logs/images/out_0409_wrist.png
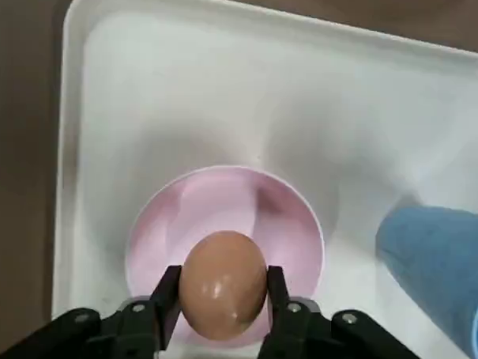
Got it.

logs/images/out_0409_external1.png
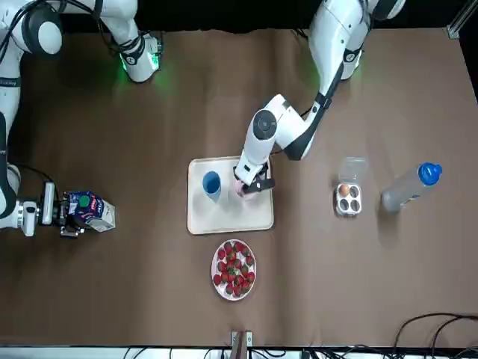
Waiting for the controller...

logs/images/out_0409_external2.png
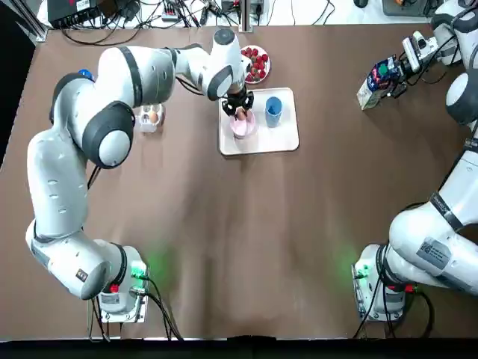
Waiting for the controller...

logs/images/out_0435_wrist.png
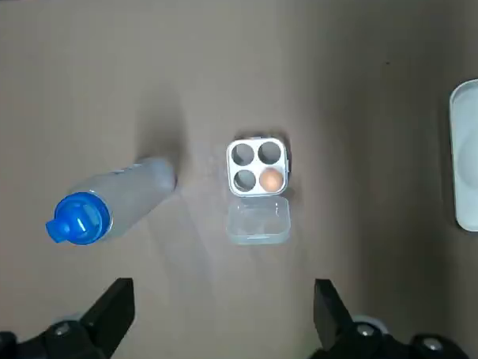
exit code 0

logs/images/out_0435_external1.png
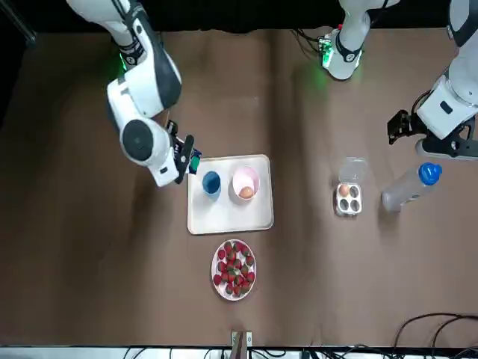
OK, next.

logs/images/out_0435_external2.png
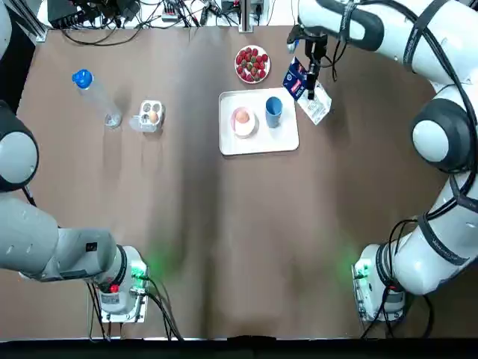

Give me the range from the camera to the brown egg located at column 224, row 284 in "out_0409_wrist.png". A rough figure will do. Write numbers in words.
one hundred twenty-eight millimetres

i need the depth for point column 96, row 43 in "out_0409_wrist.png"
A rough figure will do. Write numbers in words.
one hundred ninety-five millimetres

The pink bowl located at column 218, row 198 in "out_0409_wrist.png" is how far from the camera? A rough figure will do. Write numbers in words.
two hundred nineteen millimetres

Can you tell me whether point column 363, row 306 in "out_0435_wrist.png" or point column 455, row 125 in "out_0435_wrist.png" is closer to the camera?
point column 455, row 125 in "out_0435_wrist.png"

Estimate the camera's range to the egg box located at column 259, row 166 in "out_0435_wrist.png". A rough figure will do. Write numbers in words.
five hundred forty-six millimetres

